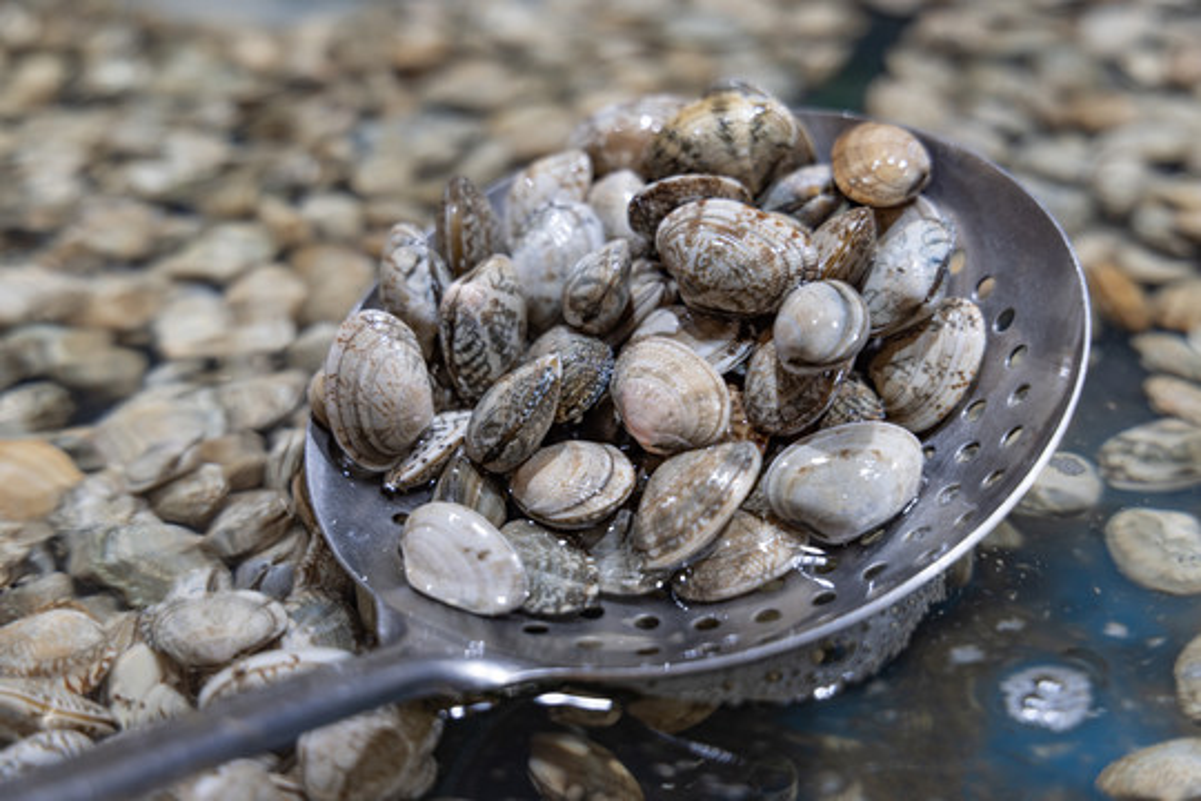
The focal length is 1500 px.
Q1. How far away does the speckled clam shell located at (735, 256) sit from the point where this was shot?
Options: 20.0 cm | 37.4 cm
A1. 37.4 cm

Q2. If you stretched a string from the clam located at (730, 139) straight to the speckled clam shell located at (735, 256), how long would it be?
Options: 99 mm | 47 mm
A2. 47 mm

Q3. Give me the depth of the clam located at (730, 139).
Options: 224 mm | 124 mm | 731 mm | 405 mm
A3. 405 mm

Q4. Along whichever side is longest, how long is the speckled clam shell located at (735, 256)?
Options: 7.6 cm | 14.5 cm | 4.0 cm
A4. 4.0 cm

